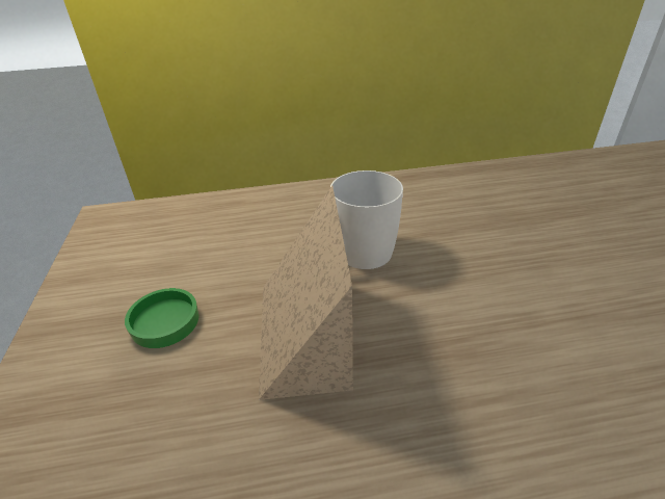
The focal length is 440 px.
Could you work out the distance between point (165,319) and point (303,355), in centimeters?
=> 16.4 centimeters
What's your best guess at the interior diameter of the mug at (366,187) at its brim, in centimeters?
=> 6.9 centimeters
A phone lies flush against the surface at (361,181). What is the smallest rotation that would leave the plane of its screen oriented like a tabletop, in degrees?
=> 89°
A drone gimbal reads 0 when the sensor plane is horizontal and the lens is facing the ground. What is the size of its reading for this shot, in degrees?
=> 52°
